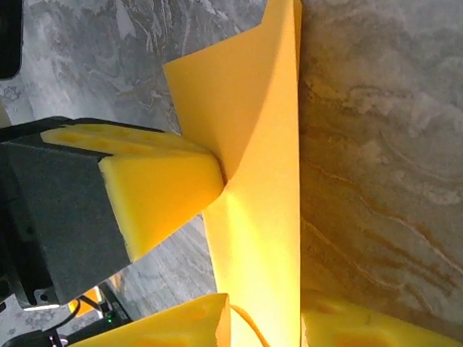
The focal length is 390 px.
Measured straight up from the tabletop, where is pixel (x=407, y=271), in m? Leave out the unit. 0.000
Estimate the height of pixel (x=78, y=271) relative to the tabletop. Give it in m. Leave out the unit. 0.054
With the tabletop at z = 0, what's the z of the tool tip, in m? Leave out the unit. 0.025
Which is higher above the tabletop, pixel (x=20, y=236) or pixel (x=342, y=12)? pixel (x=20, y=236)
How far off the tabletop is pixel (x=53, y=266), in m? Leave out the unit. 0.061
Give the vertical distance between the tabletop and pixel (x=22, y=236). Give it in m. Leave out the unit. 0.066
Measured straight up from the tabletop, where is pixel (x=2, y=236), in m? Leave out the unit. 0.071
